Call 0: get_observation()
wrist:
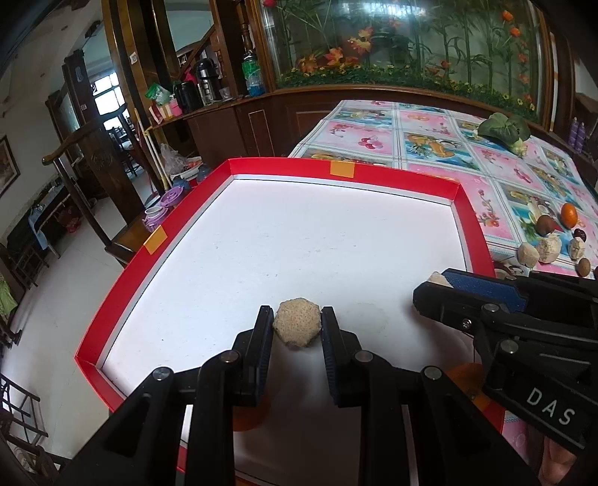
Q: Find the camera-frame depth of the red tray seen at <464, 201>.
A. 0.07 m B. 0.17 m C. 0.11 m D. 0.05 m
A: B.
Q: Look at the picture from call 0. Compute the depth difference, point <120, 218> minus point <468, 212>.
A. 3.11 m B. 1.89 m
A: B.
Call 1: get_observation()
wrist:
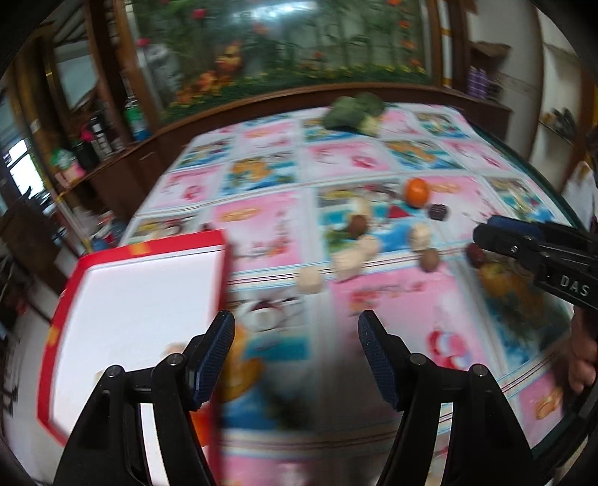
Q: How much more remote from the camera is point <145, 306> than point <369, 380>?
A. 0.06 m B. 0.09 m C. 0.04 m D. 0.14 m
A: A.
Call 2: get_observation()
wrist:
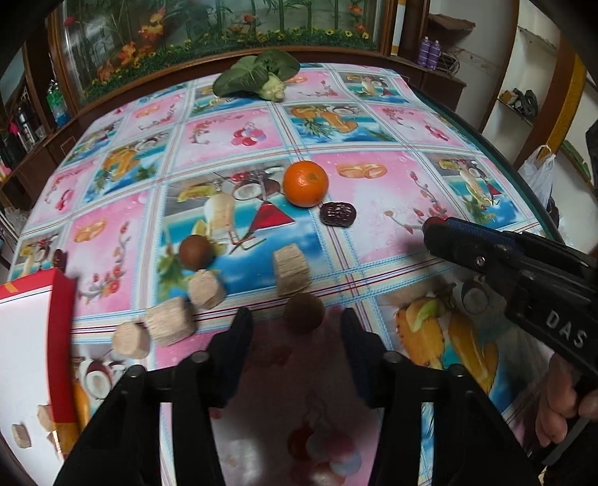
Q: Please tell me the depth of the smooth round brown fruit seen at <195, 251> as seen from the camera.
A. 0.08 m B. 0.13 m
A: B.
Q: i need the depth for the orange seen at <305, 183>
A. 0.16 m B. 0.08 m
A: A.
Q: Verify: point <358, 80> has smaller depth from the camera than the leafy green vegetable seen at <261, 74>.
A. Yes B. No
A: B.
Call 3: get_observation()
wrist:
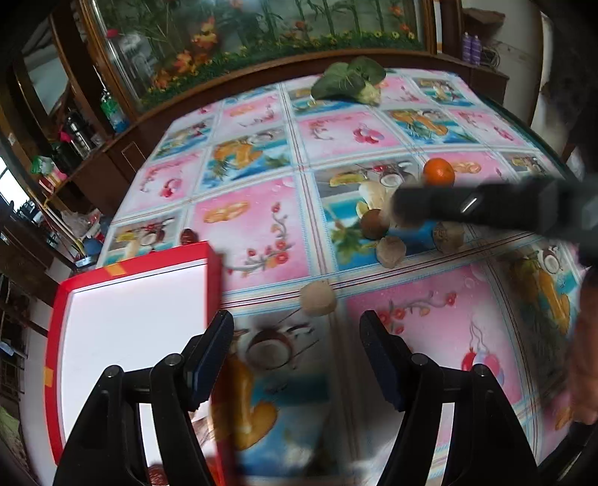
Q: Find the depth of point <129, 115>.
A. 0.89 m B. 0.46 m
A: A.
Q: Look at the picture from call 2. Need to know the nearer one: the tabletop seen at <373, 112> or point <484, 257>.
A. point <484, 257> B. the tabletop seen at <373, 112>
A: A.
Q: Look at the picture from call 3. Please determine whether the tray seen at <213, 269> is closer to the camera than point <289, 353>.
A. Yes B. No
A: B.
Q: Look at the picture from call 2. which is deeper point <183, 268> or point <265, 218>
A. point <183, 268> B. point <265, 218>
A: B.
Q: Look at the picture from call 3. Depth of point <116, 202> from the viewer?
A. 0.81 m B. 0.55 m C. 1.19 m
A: C.
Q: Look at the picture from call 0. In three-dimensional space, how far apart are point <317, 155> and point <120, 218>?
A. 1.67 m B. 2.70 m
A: B.
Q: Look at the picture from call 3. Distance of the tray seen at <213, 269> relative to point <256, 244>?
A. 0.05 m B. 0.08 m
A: A.
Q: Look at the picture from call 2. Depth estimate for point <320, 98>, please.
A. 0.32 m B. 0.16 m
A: A.
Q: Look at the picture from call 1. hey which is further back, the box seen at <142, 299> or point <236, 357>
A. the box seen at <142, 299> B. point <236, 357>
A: A.
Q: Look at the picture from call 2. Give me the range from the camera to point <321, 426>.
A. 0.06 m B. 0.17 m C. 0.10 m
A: C.
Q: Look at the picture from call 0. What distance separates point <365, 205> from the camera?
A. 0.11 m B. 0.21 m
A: B.
